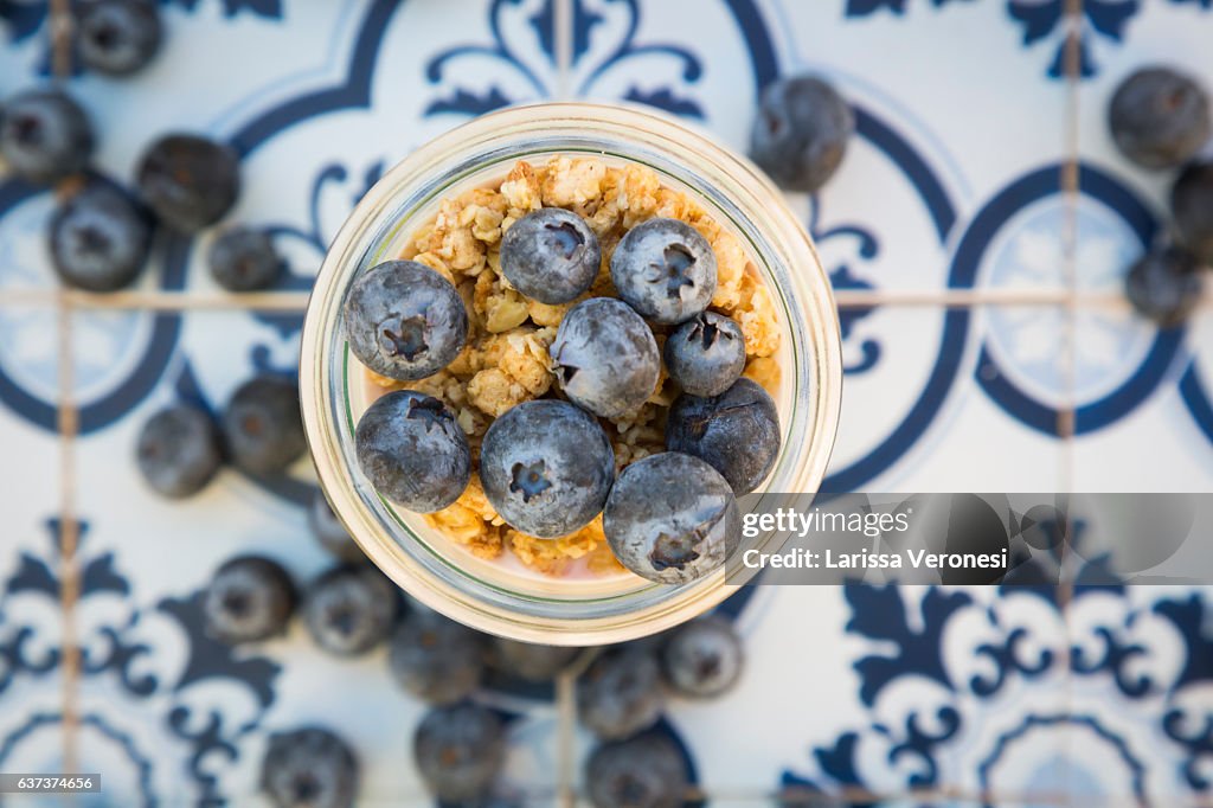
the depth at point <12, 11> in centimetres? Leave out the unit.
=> 23.0
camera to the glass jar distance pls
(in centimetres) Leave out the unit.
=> 17.3
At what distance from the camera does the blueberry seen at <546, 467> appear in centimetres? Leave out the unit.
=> 14.8
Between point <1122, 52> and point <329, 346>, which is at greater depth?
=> point <1122, 52>
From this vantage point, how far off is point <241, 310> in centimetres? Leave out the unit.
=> 22.8
